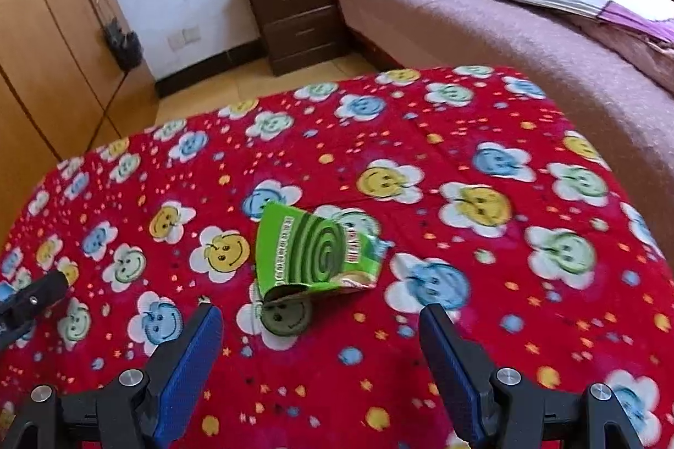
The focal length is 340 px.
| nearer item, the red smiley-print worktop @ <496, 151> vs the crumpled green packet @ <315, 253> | the crumpled green packet |
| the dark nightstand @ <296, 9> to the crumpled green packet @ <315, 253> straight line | 155.0cm |
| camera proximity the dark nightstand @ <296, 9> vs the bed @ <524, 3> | the bed |
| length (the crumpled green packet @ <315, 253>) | 6.2cm |
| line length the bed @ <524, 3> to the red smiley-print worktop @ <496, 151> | 84.6cm |
